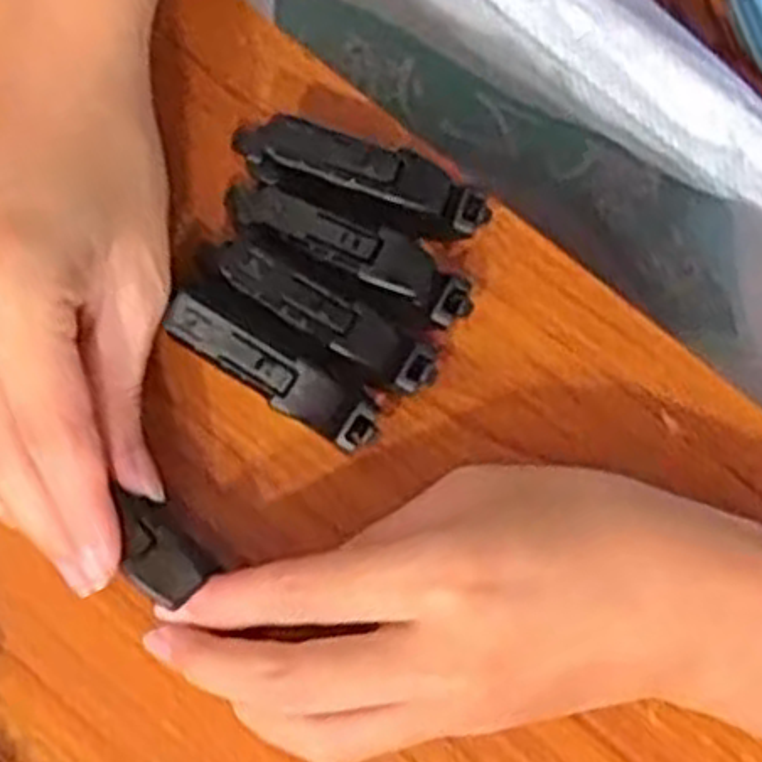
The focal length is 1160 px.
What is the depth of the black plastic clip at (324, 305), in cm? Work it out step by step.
Opposite edges: (226, 242), (428, 384)
Real span ~ 6.8 cm
Span in the image = sqrt((428 - 226)**2 + (384 - 242)**2) = 247 px
Depth = focal length * real span / span in the image = 1160 * 6.8 / 247 = 31.9 cm
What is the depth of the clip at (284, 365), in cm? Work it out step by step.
Opposite edges: (176, 293), (376, 434)
Real span ~ 6.7 cm
Span in the image = sqrt((376 - 176)**2 + (434 - 293)**2) = 245 px
Depth = focal length * real span / span in the image = 1160 * 6.7 / 245 = 31.7 cm
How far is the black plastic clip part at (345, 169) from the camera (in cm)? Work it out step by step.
Opposite edges: (245, 125), (481, 226)
Real span ~ 7.3 cm
Span in the image = sqrt((481 - 245)**2 + (226 - 125)**2) = 257 px
Depth = focal length * real span / span in the image = 1160 * 7.3 / 257 = 32.9 cm
